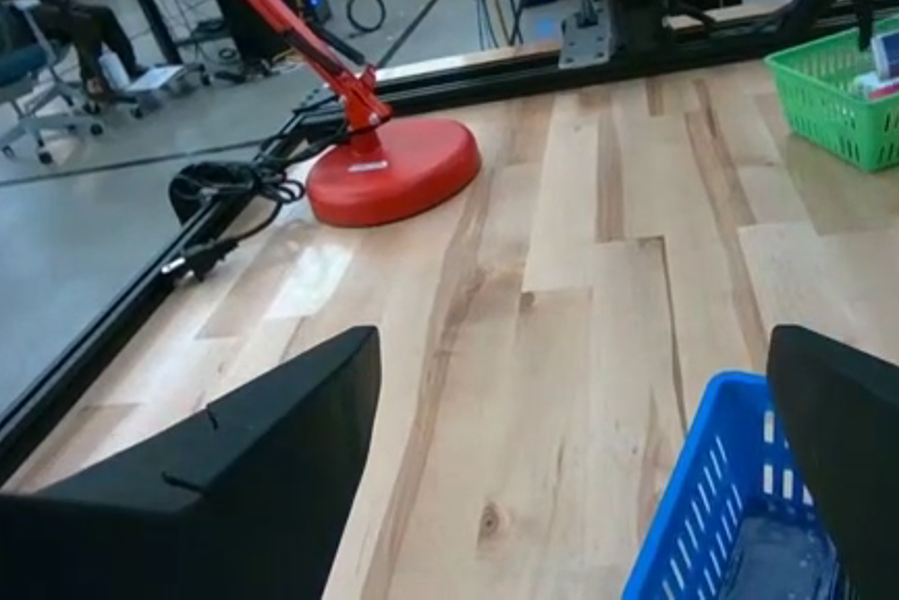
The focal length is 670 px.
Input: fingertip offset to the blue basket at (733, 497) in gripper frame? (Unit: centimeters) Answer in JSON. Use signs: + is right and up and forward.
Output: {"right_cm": 6.8, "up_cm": -11.7, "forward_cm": 9.8}
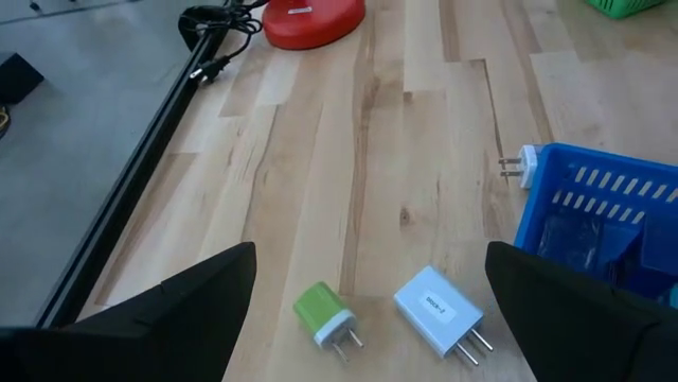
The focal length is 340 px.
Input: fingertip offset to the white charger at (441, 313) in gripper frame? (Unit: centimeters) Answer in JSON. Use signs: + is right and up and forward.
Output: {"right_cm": 5.2, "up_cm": -8.8, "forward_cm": 8.0}
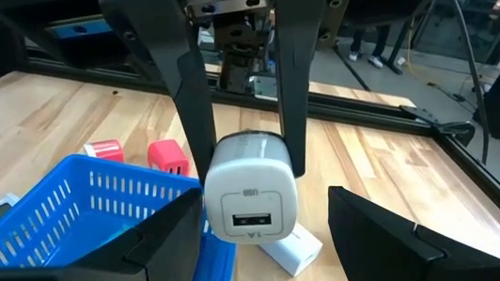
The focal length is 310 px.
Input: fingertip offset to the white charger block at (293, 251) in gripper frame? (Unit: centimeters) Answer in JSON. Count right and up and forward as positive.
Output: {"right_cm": 3.2, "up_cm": -11.4, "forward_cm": 11.6}
